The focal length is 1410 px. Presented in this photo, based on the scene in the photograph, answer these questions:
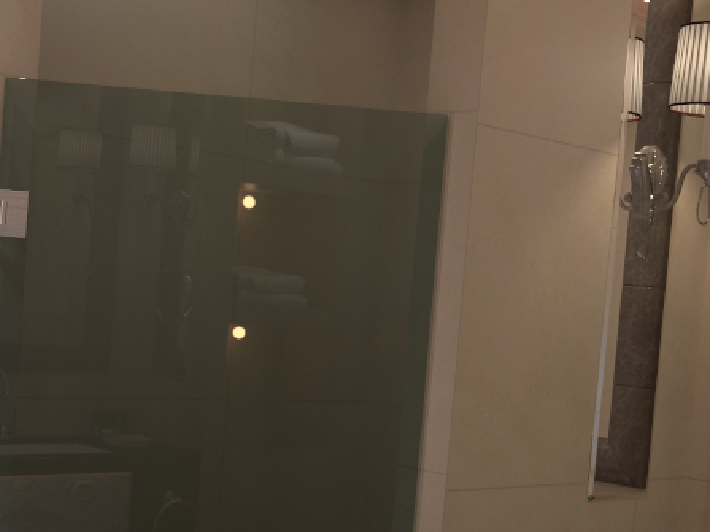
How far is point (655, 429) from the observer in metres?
2.88

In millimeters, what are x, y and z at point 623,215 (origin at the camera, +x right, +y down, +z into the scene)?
(525, -99, 2760)

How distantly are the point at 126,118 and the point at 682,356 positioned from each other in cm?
357

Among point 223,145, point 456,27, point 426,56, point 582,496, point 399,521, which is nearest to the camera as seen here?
point 456,27

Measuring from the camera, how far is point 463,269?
245 cm

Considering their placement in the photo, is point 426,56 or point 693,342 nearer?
point 693,342

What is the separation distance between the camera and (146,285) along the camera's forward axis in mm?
5835

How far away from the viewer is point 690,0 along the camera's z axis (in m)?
2.88

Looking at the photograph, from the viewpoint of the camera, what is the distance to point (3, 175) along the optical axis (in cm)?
557

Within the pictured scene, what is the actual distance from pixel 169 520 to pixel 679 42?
137 inches

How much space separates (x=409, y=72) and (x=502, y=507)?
1.82 meters

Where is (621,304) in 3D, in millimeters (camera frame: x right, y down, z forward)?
(527, 75, 2771)

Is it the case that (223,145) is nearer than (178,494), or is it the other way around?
(178,494)

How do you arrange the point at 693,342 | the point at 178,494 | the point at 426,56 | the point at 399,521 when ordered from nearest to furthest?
the point at 693,342
the point at 426,56
the point at 399,521
the point at 178,494

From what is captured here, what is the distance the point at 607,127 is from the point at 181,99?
3.56m

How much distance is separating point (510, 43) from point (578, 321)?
0.55 metres

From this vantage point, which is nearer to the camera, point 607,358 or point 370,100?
point 607,358

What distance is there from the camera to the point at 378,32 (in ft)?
13.3

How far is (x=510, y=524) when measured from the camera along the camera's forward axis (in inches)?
101

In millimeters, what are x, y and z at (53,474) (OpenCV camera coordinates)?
(-1206, 832, 5617)

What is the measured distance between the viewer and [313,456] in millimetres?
5660

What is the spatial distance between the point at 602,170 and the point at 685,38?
0.94ft

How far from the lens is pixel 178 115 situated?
6017 millimetres
